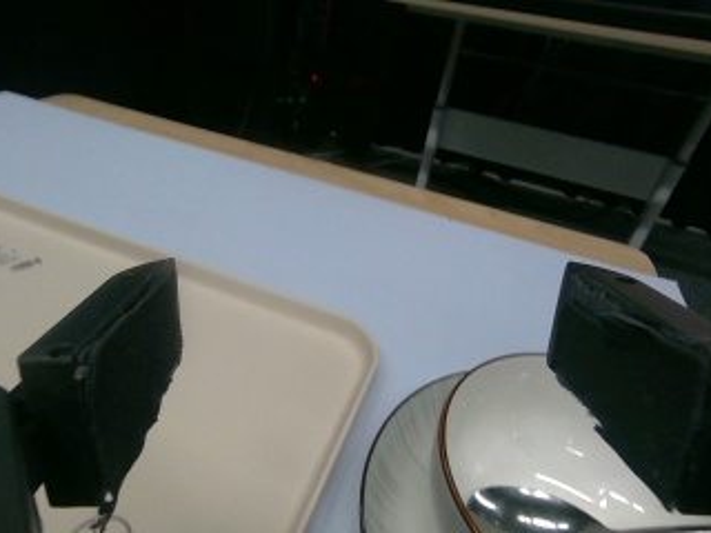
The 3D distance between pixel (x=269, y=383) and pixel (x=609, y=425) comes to 8.3 inches.
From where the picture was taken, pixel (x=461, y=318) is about 13.9 inches away.
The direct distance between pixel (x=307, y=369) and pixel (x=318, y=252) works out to 5.3 inches.
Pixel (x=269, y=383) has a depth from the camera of 10.7 inches.
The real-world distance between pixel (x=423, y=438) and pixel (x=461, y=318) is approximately 5.6 inches.
